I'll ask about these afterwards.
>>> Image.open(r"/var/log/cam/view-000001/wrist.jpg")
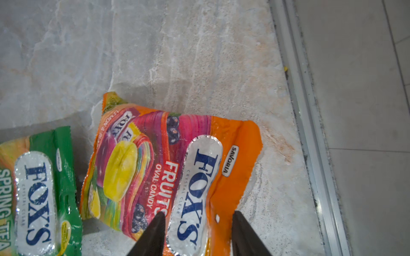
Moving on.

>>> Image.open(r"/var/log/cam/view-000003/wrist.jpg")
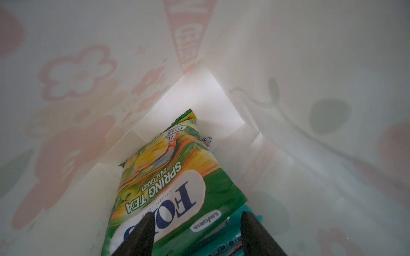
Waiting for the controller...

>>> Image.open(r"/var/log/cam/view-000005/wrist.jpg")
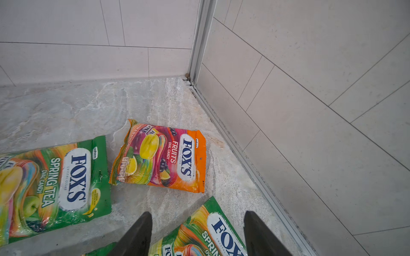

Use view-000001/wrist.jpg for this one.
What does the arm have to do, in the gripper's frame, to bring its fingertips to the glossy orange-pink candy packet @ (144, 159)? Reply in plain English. About 0.042 metres to the left, 0.020 metres up and 0.036 metres forward.
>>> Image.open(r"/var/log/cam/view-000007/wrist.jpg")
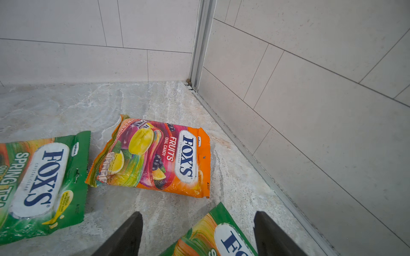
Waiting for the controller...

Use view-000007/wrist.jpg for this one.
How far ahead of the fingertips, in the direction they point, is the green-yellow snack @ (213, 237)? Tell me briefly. About 0.038 metres, forward only.
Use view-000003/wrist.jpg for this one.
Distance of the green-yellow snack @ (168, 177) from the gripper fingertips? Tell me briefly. It measures 0.052 metres.
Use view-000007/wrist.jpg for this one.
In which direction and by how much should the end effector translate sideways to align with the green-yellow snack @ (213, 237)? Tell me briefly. Probably 0.020 metres to the right.
